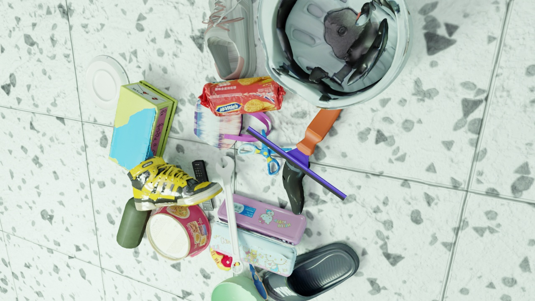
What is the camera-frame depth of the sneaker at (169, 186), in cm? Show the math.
Opposite edges: (133, 197), (222, 187)
Actual size across the view ≈ 21.1 cm
Size in pixels = sqrt((222 - 133)^2 + (197 - 187)^2) = 90 px
Focal length ≈ 380 px
Depth = focal length * actual size / size in pixels = 380 * 21.1 / 90 = 89.1 cm
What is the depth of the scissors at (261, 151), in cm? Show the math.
Opposite edges: (248, 142), (272, 175)
Actual size across the view ≈ 9.1 cm
Size in pixels = sqrt((272 - 248)^2 + (175 - 142)^2) = 41 px
Depth = focal length * actual size / size in pixels = 380 * 9.1 / 41 = 84.3 cm
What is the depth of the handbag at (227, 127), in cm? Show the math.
Opposite edges: (194, 115), (270, 131)
Actual size across the view ≈ 17.6 cm
Size in pixels = sqrt((270 - 194)^2 + (131 - 115)^2) = 78 px
Depth = focal length * actual size / size in pixels = 380 * 17.6 / 78 = 85.7 cm
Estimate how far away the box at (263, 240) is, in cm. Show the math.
Opposite edges: (212, 225), (296, 253)
Actual size across the view ≈ 20.7 cm
Size in pixels = sqrt((296 - 212)^2 + (253 - 225)^2) = 89 px
Depth = focal length * actual size / size in pixels = 380 * 20.7 / 89 = 88.4 cm
